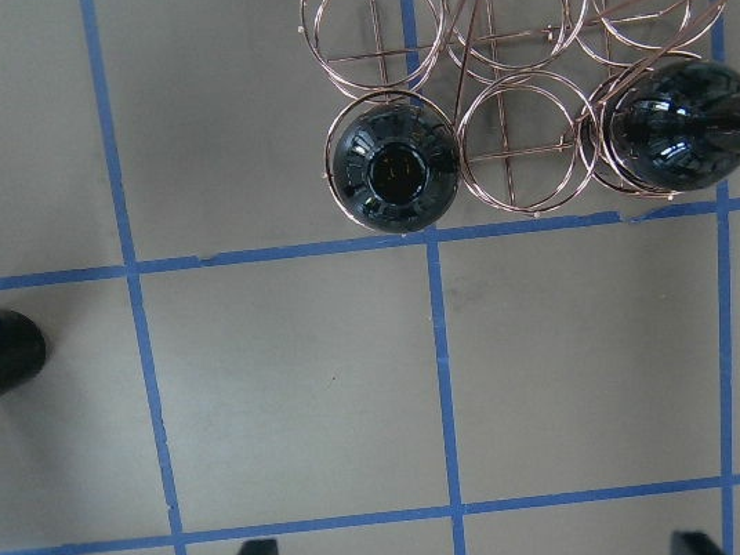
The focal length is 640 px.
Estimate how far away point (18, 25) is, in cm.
48.4
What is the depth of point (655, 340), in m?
0.537
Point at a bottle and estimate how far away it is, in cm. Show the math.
Location: (690, 119)
Edge pixels: (690, 60), (733, 169)
Size in the image = √((733 − 690)² + (169 − 60)²) = 117 px
Real size ≈ 6.4 cm
Distance from the camera = focal length × real size ÷ size in the image = 640 × 6.4 ÷ 117 = 35.0 cm
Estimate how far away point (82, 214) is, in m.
0.510
